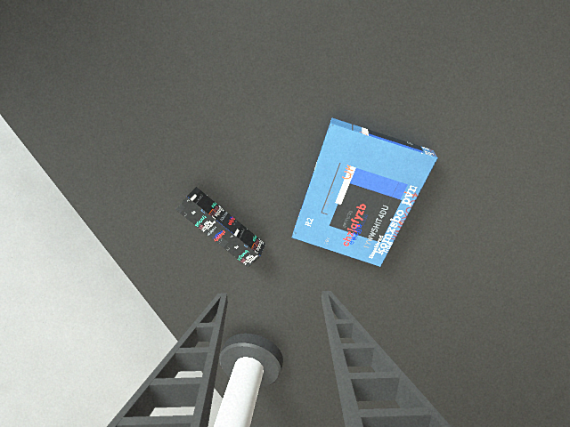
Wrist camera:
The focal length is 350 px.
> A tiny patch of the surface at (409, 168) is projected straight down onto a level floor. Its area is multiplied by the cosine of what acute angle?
Roughly 0 deg
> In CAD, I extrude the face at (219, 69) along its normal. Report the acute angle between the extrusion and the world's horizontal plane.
Roughly 90 deg
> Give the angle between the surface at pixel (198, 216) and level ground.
Roughly 0 deg
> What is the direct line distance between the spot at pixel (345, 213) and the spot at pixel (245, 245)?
Roughly 12 centimetres
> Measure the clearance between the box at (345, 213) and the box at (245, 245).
Roughly 4 centimetres
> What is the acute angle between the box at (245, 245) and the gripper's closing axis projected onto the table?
Roughly 41 deg
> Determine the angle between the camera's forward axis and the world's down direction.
Roughly 30 deg
